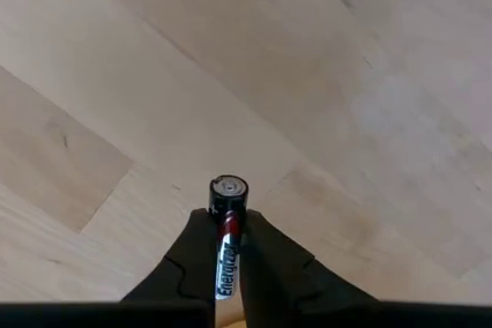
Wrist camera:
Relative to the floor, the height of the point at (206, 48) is 0.0 cm.
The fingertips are 4.6 cm off the floor.
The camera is 13.6 cm above the floor.
